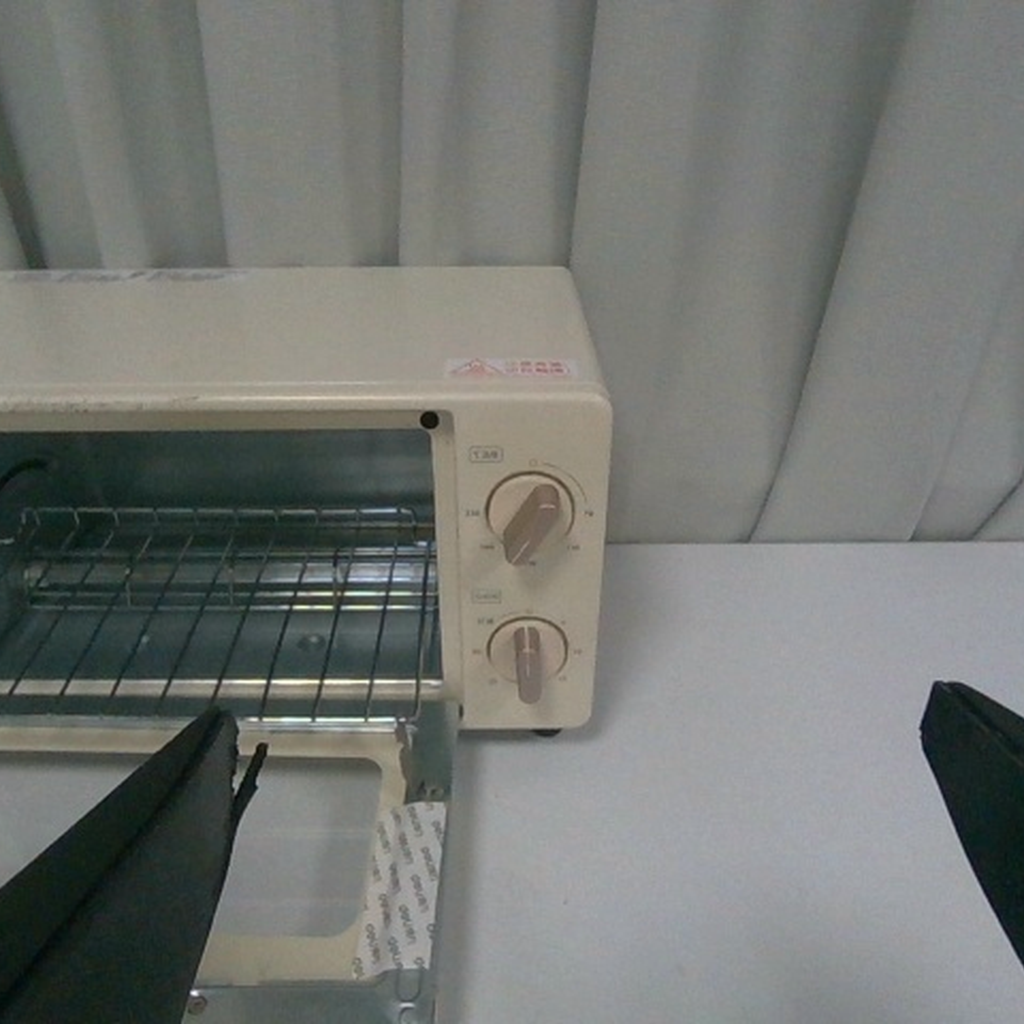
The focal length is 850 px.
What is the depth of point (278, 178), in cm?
47.4
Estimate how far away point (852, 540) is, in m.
0.617
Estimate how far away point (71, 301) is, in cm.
45.0
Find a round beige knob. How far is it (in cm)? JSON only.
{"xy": [528, 506], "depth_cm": 34.9}
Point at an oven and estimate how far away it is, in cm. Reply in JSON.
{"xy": [109, 502], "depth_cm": 53.7}
